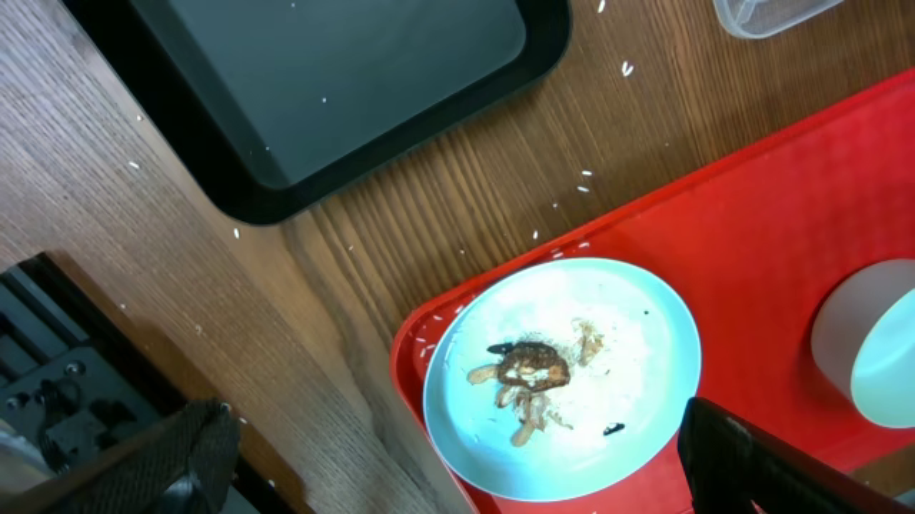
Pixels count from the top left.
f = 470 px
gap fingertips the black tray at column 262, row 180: 203 millimetres.
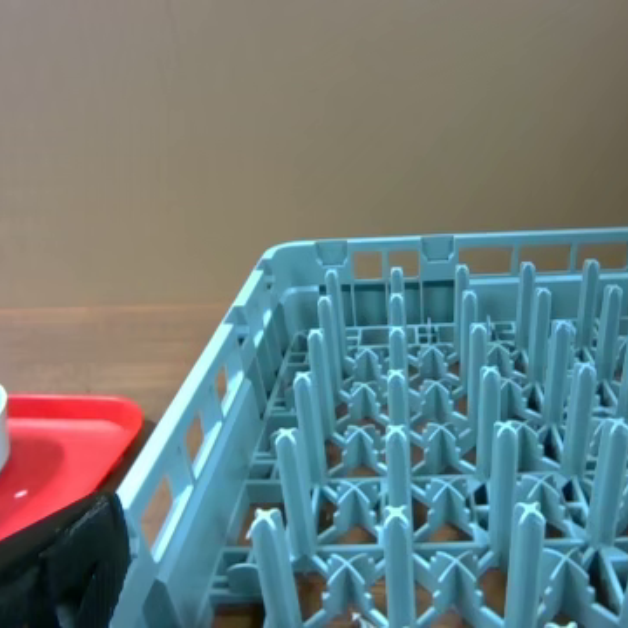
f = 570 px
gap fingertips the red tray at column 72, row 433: 416 millimetres.
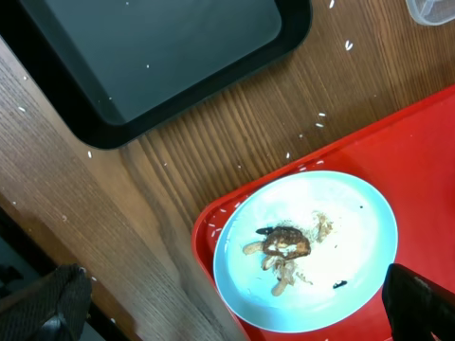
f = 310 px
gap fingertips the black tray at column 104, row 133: 191 millimetres.
